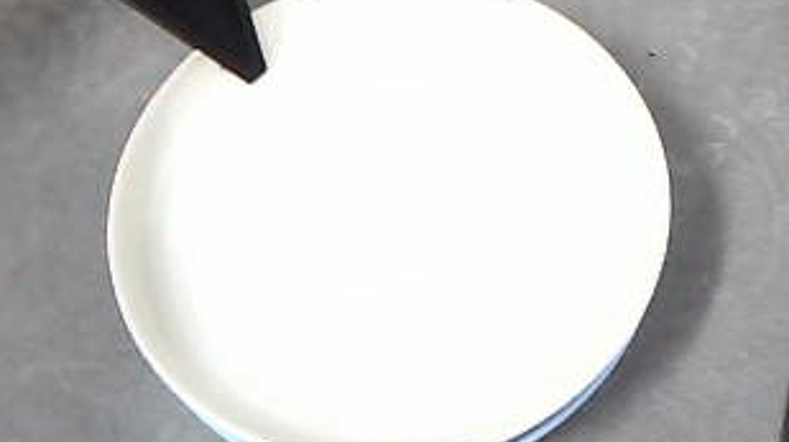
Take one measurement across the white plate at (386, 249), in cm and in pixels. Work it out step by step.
Physical size ~ 20.3 cm
Edges: (162, 377), (618, 72)
Size in pixels = sqrt((618 - 162)**2 + (377 - 72)**2) = 549 px
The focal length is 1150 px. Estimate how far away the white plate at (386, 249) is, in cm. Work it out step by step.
Depth = focal length * physical size / size in pixels = 1150 * 20.3 / 549 = 42.5 cm
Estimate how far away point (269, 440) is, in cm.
39.4
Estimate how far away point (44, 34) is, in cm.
55.3
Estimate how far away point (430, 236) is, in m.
0.441
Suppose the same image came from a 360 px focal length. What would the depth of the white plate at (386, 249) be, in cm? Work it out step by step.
Depth = focal length * physical size / size in pixels = 360 * 20.3 / 549 = 13.3 cm
